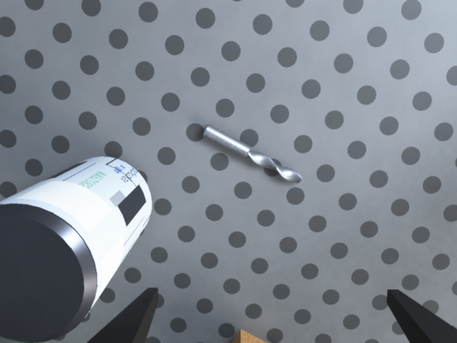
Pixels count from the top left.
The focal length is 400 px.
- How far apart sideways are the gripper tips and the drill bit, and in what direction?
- 0.2 in to the left
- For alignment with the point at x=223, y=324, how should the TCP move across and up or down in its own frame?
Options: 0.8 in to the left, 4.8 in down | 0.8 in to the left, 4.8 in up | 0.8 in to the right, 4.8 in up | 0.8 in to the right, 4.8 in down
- 0.8 in to the left, 4.8 in down
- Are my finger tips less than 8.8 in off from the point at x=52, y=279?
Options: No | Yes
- Yes
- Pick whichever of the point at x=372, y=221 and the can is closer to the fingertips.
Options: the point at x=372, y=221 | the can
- the can
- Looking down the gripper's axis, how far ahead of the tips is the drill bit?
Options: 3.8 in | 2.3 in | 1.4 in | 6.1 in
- 6.1 in
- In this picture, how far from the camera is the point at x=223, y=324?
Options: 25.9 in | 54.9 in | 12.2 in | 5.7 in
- 12.2 in
